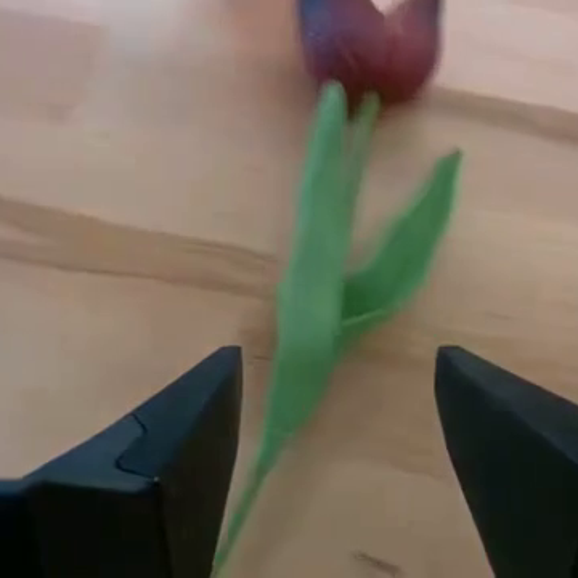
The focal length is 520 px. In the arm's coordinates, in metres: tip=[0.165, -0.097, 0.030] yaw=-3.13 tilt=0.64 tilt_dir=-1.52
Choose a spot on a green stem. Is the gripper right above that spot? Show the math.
Green stem: pixel (302, 344)
Where the gripper would land: (340, 391)
Gap right in the picture ≈ -0.012 m
Gap up in the picture ≈ 0.011 m
Picture right, in the arm's axes = (cos(yaw), sin(yaw)) = (cos(-3.13), sin(-3.13)) = (-1.000, -0.012)
Picture up, in the arm's axes = (-sin(yaw), cos(yaw)) = (0.012, -1.000)
Move = gap right × picture right + gap up × picture up = -0.012 × (-1.000, -0.012) + 0.011 × (0.012, -1.000) = (0.012, -0.011) m
New position = tip + move = (0.165, -0.097) + (0.012, -0.011) = (0.177, -0.108) m
Length of the move = √(0.012² + (-0.011)²) = 0.016 m
Lined up (within 0.02 m)? 0.016 < 0.02, so yes
